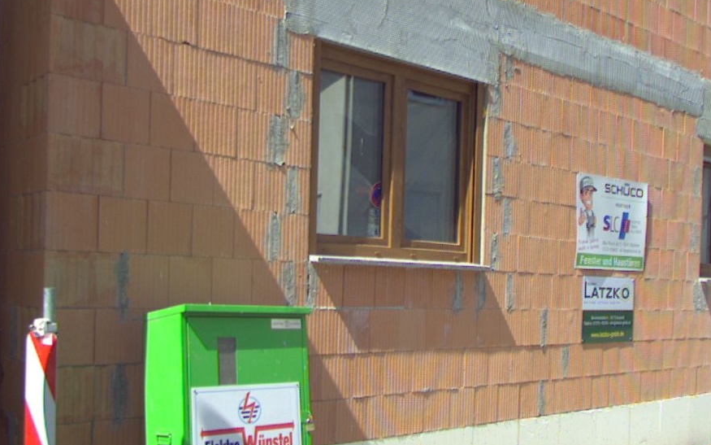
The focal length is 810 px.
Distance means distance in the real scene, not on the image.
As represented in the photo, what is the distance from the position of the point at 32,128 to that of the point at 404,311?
95.1 inches

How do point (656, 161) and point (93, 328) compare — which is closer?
point (93, 328)

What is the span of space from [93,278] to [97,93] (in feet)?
2.69

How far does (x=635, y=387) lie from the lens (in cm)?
674

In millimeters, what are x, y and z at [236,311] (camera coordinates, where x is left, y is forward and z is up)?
(621, 4138, -445)

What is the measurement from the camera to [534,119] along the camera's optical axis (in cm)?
589

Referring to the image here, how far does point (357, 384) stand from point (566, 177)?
2466mm

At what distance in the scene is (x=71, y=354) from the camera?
3.53 meters

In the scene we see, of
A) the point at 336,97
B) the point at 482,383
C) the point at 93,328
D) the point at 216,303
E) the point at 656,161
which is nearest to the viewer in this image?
the point at 216,303

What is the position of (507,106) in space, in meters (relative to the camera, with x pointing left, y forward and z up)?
(-1.03, 5.66, 0.75)

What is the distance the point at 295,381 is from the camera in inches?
172

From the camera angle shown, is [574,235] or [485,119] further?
[574,235]

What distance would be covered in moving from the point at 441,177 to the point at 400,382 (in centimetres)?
136

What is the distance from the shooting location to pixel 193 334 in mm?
3333

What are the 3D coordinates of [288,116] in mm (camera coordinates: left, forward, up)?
(370, 4389, 545)

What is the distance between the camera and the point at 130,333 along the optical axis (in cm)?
375

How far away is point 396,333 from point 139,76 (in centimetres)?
215

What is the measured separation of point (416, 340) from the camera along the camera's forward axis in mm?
5030

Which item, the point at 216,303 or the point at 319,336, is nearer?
the point at 216,303

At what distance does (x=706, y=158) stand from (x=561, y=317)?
2941 millimetres

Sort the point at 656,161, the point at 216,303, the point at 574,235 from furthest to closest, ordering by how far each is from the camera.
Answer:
1. the point at 656,161
2. the point at 574,235
3. the point at 216,303

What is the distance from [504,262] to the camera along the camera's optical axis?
5.64 m

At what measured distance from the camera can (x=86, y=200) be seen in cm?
363
